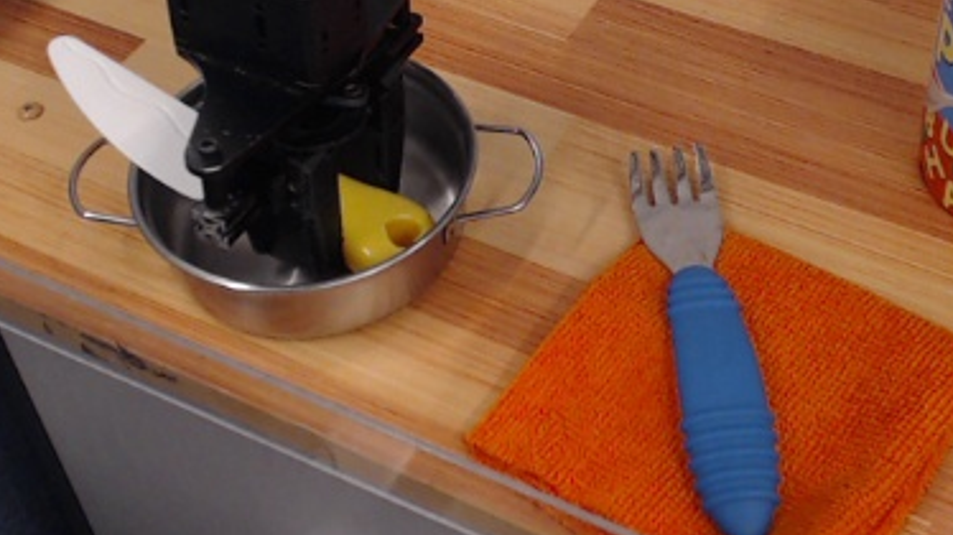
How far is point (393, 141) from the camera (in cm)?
45.5
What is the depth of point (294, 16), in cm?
39.4
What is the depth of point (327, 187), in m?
0.422
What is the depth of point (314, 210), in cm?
41.8
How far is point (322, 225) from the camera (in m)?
0.426
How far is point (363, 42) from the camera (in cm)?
42.3
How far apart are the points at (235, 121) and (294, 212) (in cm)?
3.5
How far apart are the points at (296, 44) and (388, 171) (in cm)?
7.0
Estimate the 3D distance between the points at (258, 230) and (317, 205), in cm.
3.2
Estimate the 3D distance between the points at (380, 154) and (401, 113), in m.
0.013
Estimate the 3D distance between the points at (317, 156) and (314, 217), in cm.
1.9
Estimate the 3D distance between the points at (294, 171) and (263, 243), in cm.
4.6
